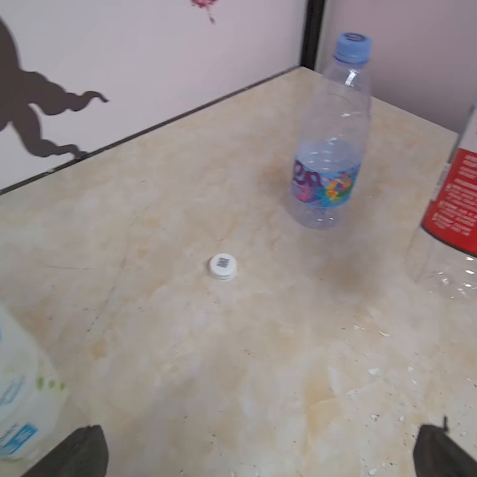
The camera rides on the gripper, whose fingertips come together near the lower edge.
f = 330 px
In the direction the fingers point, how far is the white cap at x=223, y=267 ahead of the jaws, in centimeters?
about 26 centimeters
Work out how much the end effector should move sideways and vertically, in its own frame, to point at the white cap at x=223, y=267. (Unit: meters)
left: 0.03 meters / down: 0.08 meters
